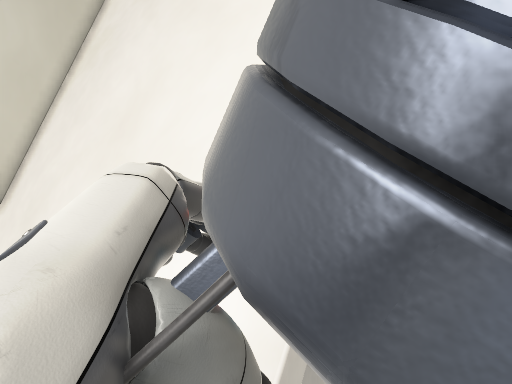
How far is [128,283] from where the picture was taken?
3.71 inches

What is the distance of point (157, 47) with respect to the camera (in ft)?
2.843

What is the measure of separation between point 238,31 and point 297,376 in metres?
0.544

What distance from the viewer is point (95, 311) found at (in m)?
0.081

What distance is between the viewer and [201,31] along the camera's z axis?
2.570 feet

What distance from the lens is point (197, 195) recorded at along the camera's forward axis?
0.157 meters

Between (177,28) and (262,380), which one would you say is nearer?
(262,380)

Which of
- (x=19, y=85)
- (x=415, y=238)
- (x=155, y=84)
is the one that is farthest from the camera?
(x=19, y=85)

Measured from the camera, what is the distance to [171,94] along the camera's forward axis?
2.480 ft

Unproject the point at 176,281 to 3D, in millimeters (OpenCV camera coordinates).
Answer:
(-19, 22, 101)

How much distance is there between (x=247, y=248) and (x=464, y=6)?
0.021 m

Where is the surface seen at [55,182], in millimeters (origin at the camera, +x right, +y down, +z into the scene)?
(-432, -20, 897)

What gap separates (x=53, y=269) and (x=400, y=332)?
3.01 inches

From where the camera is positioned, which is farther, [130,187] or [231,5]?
[231,5]

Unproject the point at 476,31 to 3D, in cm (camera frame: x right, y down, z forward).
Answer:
(1.1, -0.8, 2.2)

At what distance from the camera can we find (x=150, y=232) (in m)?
0.111

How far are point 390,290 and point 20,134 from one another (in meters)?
1.198

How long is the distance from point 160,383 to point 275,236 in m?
0.078

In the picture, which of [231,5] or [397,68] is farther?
[231,5]

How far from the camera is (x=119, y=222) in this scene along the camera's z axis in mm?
104

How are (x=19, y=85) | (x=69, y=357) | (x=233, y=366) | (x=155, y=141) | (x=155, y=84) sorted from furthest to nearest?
(x=19, y=85), (x=155, y=84), (x=155, y=141), (x=233, y=366), (x=69, y=357)

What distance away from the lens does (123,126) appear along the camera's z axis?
81.6 cm
